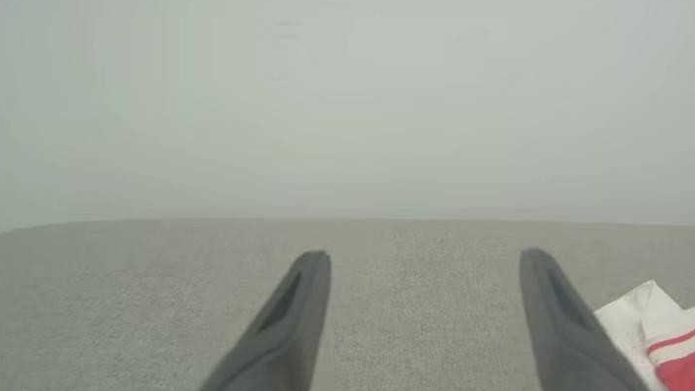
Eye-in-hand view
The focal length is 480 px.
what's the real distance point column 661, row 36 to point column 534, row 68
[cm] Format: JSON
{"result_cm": 15.6}
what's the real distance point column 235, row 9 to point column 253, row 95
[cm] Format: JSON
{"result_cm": 9.3}
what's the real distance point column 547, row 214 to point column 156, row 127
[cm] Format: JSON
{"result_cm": 50.4}
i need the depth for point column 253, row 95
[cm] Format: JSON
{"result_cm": 59.8}
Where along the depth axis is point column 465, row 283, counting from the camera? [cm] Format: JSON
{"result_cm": 35.3}
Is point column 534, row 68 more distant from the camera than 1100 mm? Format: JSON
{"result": false}
